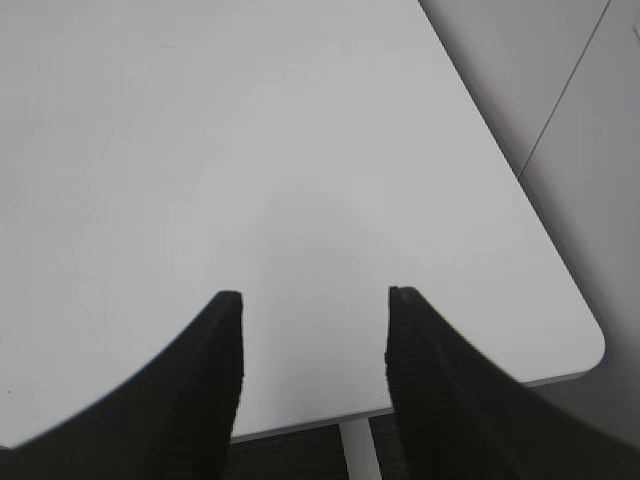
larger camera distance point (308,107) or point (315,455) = point (315,455)
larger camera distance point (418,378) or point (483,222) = point (483,222)
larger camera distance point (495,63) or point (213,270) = point (495,63)
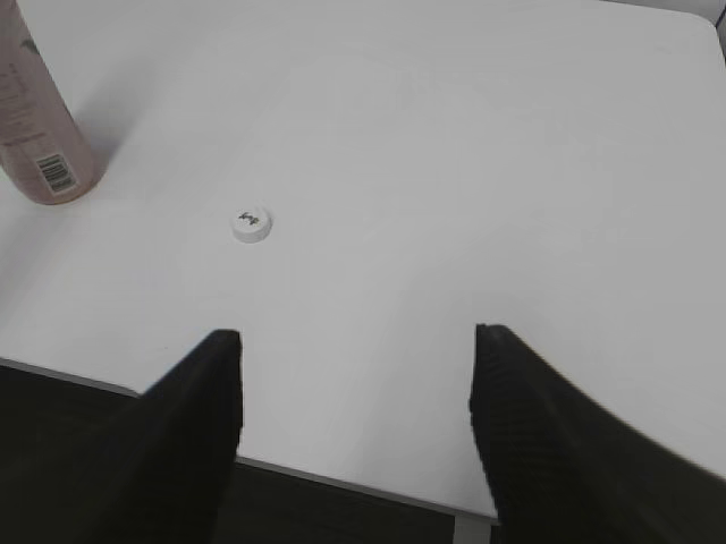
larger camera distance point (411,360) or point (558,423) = point (411,360)
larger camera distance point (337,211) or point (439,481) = point (337,211)
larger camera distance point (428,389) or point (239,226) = point (239,226)
